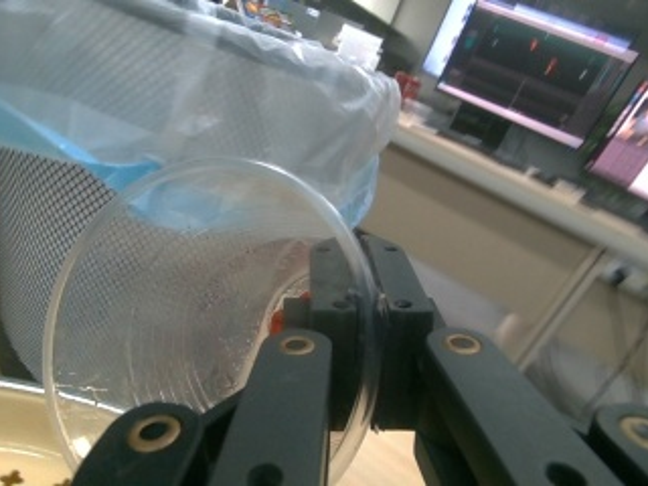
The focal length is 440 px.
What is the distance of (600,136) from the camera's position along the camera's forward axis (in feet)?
5.132

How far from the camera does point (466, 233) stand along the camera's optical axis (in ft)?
4.882

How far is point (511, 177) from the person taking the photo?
1.388 meters

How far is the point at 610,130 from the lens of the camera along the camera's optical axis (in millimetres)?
1544

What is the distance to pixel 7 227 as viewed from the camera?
232mm

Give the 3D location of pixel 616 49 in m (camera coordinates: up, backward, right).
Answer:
(0.639, -1.472, 0.965)

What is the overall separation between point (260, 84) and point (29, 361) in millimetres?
226

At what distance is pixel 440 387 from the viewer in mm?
64

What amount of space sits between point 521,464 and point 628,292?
1.568 metres

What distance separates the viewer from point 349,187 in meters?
0.209

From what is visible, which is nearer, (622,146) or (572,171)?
(622,146)

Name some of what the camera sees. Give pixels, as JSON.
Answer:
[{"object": "clear plastic cup", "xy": [197, 304]}]

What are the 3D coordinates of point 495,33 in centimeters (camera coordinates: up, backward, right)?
(75.8, -160.0, 61.6)

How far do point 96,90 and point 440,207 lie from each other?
56.14 inches

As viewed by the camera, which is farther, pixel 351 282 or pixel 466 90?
pixel 466 90

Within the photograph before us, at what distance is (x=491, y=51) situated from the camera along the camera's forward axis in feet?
5.316

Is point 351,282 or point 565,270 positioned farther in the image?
point 565,270

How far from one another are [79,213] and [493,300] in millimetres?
1492
